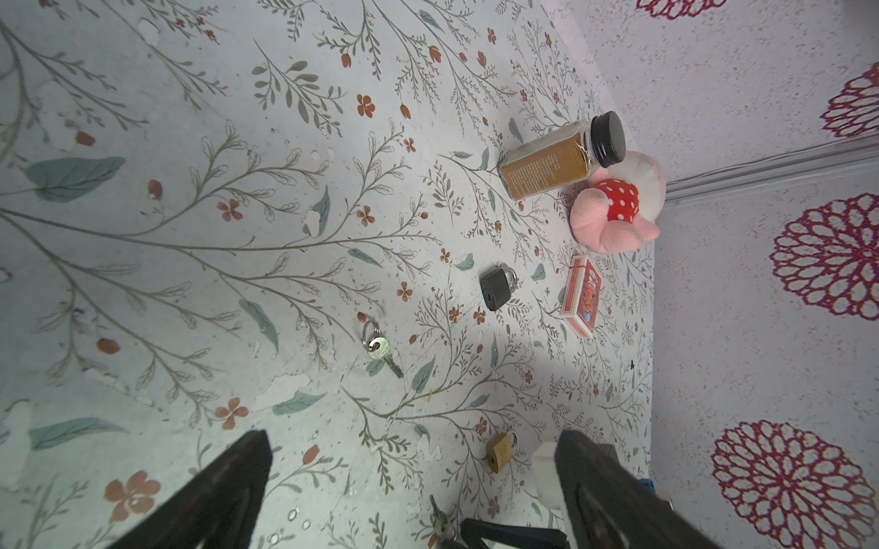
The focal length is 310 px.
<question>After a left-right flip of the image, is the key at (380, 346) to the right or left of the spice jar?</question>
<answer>right</answer>
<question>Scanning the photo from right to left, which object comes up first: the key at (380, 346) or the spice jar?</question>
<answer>the spice jar</answer>
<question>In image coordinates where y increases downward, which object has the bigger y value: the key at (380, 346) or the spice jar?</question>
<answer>the key</answer>
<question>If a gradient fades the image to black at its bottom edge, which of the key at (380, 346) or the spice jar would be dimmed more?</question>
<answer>the key</answer>
